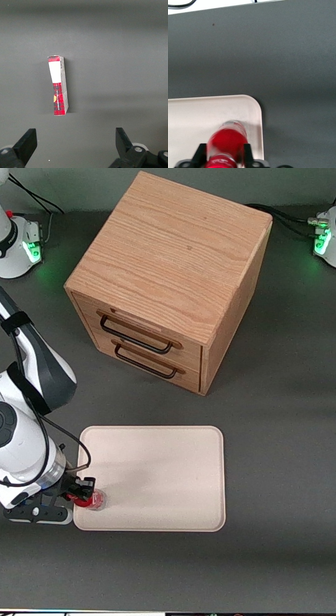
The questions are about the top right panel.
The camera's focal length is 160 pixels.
Tell me how far into the scene the bottle @ column 224, row 153 sits, measured from the camera. (Unit: m) Just the number.
0.130
Could you tell me how far to the left or right the bottle @ column 224, row 153 is from the fingers, in m? Just the number. Count right as positive.
0.003
